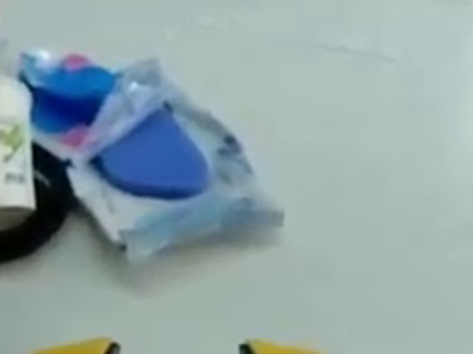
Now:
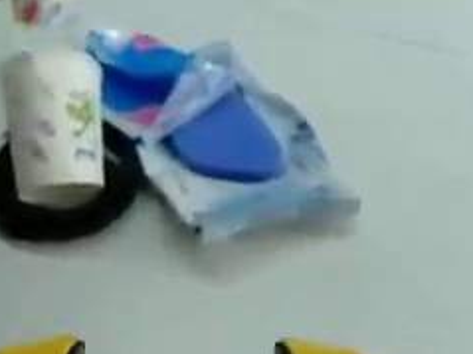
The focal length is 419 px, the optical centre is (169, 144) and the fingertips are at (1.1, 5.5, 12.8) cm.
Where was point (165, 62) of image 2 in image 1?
[94, 82]
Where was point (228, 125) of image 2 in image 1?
[156, 143]
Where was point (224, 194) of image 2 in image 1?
[151, 212]
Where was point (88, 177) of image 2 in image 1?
[17, 200]
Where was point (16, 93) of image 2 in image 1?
out of view
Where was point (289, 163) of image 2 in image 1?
[215, 177]
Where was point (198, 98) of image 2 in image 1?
[124, 119]
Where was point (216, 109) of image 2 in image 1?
[144, 128]
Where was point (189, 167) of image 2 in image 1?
[117, 186]
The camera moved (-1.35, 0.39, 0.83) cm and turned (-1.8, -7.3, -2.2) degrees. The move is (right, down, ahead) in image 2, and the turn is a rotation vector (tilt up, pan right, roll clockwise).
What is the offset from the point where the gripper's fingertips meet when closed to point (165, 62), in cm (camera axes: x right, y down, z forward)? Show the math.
Same point in image 1: (94, 82)
Lens distortion: too large to triangulate
Estimated depth ≈ 34.6 cm
Right of the camera = (x - centre x) × depth / focal length = (165 - 169) × 34.6 / 419 = -0.3 cm
Down from the camera = (y - centre y) × depth / focal length = (62 - 144) × 34.6 / 419 = -6.8 cm
Offset = (right, down, depth) - fingertips = (-0.3, -6.8, 34.6) - (1.1, 5.5, 12.8) = (-1.4, -12.3, 21.8) cm
Between the fingers? no
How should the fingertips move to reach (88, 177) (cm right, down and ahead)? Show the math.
Same point in image 1: (17, 200)
Lens distortion: too large to triangulate
Estimated depth ≈ 23.4 cm
Right of the camera = (x - centre x) × depth / focal length = (88 - 169) × 23.4 / 419 = -4.5 cm
Down from the camera = (y - centre y) × depth / focal length = (177 - 144) × 23.4 / 419 = 1.8 cm
Offset = (right, down, depth) - fingertips = (-4.5, 1.8, 23.4) - (1.1, 5.5, 12.8) = (-5.6, -3.7, 10.6) cm
Between the fingers? no
